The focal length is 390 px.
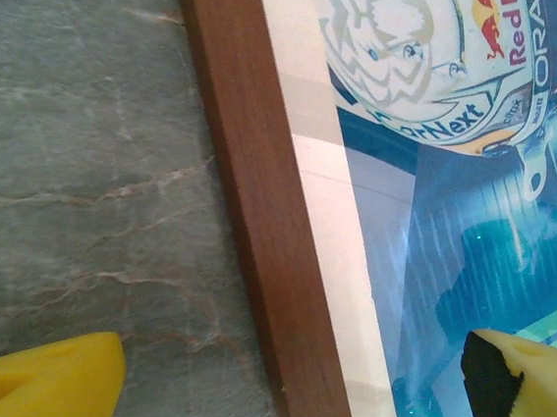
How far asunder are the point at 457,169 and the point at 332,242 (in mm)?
63

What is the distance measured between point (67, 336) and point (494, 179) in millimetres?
169

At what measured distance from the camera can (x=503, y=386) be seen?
75mm

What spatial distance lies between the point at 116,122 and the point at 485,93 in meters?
0.145

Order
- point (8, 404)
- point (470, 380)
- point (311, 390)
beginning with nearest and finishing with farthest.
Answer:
point (8, 404) < point (470, 380) < point (311, 390)

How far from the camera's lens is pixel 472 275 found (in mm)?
160

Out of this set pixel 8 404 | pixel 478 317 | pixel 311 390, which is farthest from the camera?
pixel 478 317

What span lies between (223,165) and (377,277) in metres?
0.071

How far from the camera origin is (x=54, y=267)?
0.355 ft

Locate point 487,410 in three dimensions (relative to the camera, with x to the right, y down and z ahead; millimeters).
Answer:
(45, 44, 81)

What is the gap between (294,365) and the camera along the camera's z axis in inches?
4.87

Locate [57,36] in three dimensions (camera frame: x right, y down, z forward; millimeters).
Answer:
(-62, -48, 108)

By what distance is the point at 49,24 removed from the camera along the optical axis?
107 mm

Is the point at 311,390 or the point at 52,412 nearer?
the point at 52,412

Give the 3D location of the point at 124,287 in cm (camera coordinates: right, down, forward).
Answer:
(-4.6, 2.4, 11.5)

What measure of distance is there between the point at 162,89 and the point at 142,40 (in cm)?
1.5

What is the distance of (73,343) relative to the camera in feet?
0.280

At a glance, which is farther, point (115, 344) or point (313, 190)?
point (313, 190)

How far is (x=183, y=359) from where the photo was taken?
12.2cm

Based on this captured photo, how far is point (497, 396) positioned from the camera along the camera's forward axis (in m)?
0.077

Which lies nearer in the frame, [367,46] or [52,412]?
[52,412]

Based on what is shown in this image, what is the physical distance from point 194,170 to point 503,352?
0.095m

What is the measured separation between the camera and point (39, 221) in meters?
0.107
